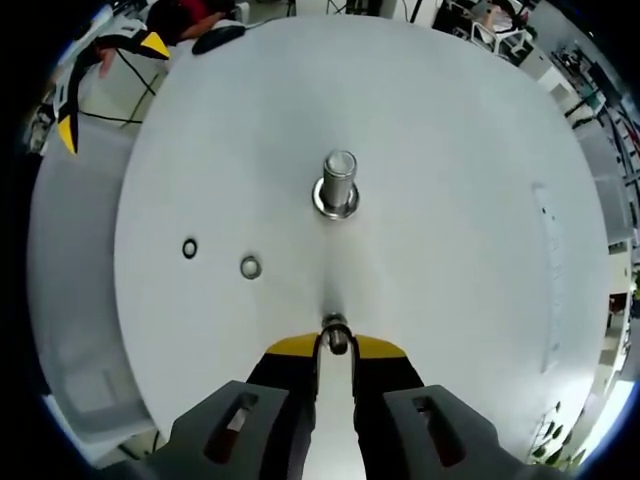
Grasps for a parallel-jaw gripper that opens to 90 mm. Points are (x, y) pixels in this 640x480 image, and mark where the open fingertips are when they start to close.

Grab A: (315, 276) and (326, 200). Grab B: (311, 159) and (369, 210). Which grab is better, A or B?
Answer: B

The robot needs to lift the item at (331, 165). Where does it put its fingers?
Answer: [[308, 182], [366, 191]]

